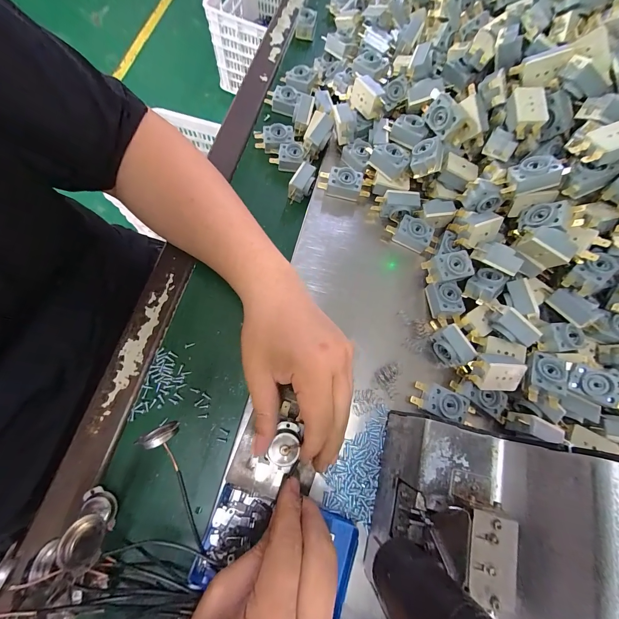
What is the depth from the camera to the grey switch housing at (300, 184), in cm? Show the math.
Opposite edges: (308, 161), (294, 201)
True size across the view ≈ 5.0 cm
Size in pixels = √((308 − 294)² + (201 − 161)²) = 42 px
Focal length ≈ 290 px
Distance from the camera = focal length × true size ÷ size in pixels = 290 × 5.0 ÷ 42 = 34.5 cm
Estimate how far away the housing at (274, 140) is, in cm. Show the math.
Opposite edges: (254, 136), (294, 136)
True size across the view ≈ 4.9 cm
Size in pixels = 294 − 254 = 40 px
Distance from the camera = focal length × true size ÷ size in pixels = 290 × 4.9 ÷ 40 = 35.5 cm
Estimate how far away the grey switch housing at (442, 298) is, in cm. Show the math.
Opposite edges: (440, 283), (449, 318)
True size across the view ≈ 3.6 cm
Size in pixels = √((449 − 440)² + (318 − 283)²) = 36 px
Distance from the camera = focal length × true size ÷ size in pixels = 290 × 3.6 ÷ 36 = 29.0 cm
